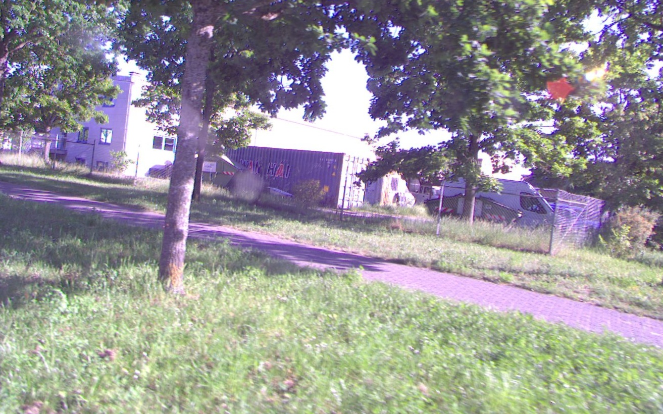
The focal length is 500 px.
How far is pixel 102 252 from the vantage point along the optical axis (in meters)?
6.81

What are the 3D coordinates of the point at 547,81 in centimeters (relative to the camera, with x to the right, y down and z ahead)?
(198, -111, 467)

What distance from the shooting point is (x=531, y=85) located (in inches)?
177

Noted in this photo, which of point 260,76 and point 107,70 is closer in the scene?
point 260,76

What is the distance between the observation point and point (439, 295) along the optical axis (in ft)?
22.2

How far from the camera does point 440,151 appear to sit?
49.8ft

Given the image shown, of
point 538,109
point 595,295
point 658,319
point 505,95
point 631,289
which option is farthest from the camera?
point 538,109

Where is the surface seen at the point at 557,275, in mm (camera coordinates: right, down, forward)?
(4115, 1201, 9364)

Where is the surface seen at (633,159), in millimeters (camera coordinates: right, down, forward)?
(10211, -1544, 17394)

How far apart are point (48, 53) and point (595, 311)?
22.8 metres

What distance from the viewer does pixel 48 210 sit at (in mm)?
9746

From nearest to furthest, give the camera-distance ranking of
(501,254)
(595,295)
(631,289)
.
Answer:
(595,295), (631,289), (501,254)

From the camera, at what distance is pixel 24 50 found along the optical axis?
22.1 metres

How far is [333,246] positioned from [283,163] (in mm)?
19990

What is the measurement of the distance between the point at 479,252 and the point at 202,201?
943 centimetres

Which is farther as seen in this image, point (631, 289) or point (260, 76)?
point (631, 289)

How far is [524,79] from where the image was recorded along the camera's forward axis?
15.0 ft

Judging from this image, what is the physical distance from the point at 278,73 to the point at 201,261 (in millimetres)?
3063

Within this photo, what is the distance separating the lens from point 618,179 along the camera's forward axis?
17.5m

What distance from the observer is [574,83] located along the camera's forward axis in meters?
4.81

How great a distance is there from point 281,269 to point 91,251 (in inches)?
105

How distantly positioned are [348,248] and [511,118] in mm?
5838
